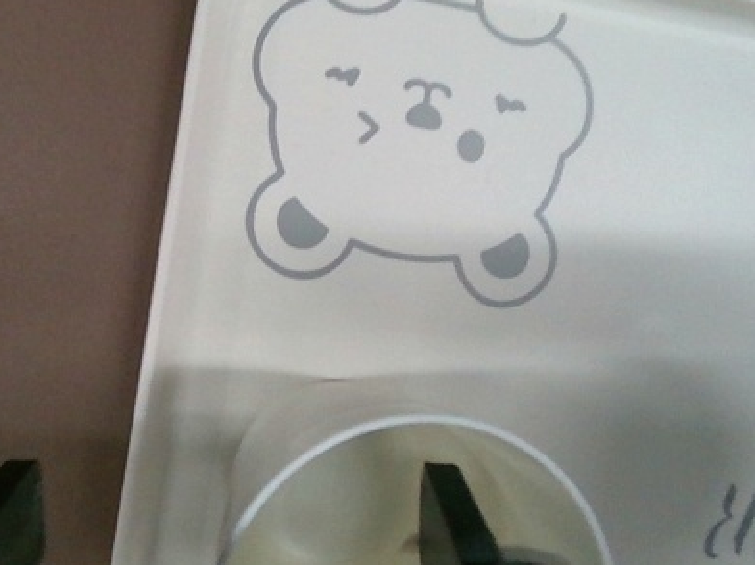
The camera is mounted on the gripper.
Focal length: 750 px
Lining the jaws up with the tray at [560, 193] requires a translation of 4 inches right and 3 inches up.
